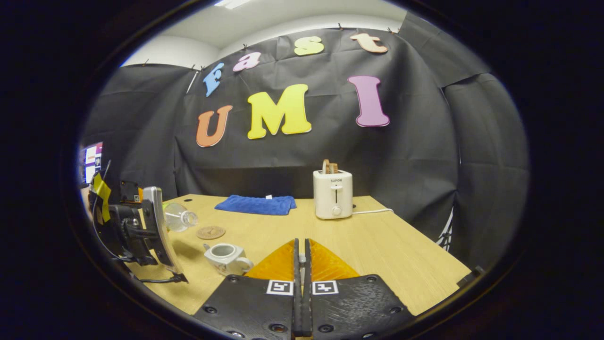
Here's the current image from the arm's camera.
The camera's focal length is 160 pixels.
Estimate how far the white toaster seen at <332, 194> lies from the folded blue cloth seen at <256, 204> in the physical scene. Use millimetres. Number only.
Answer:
346
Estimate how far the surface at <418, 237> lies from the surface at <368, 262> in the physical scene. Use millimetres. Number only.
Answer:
158
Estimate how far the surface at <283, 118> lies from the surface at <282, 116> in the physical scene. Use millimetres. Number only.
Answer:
12
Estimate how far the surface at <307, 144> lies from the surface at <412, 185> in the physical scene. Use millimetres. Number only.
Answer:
543
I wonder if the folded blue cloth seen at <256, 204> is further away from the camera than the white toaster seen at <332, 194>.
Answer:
Yes
